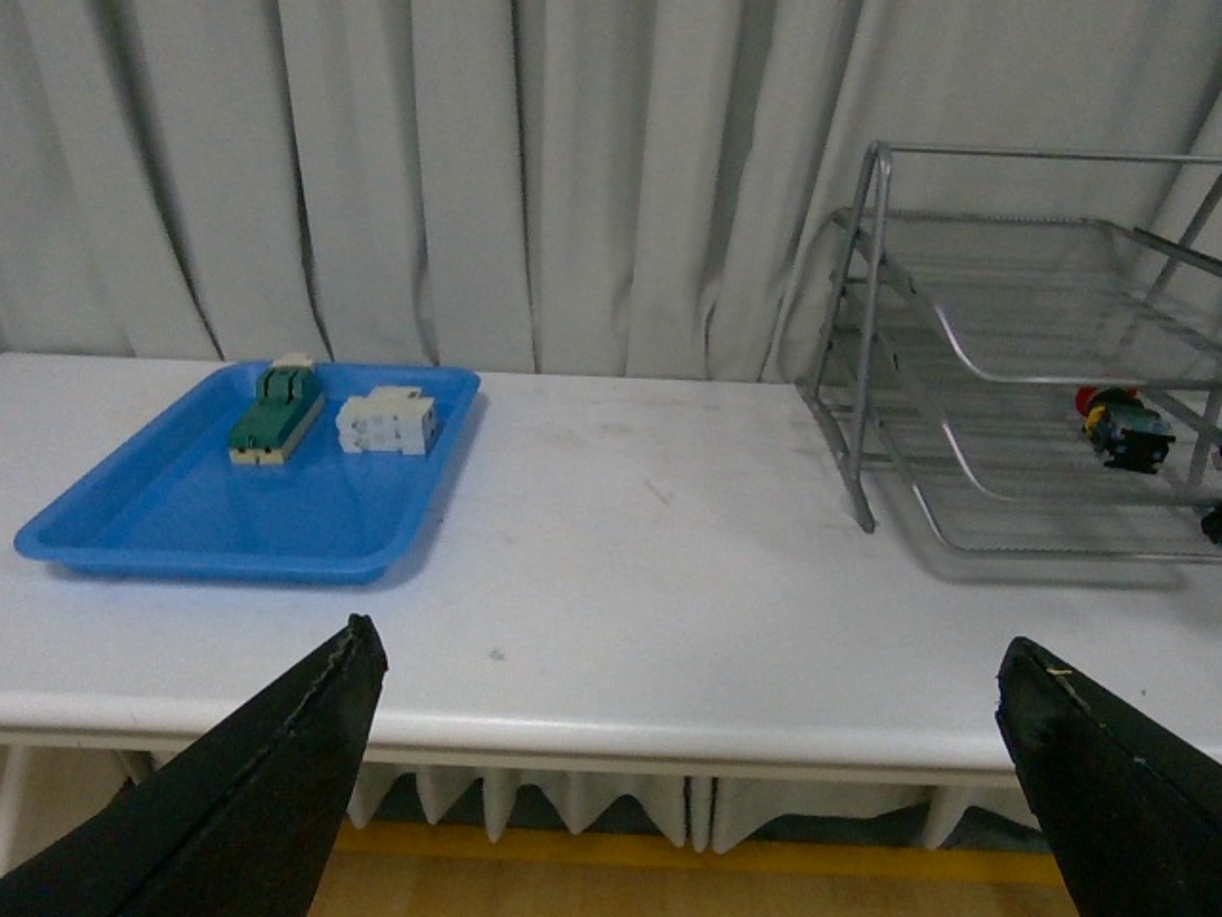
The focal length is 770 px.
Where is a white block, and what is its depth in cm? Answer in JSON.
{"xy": [388, 419], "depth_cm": 64.1}
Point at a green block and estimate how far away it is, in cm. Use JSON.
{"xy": [277, 411], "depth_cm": 64.9}
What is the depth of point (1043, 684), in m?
0.091
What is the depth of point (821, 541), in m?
0.568
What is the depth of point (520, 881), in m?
1.085
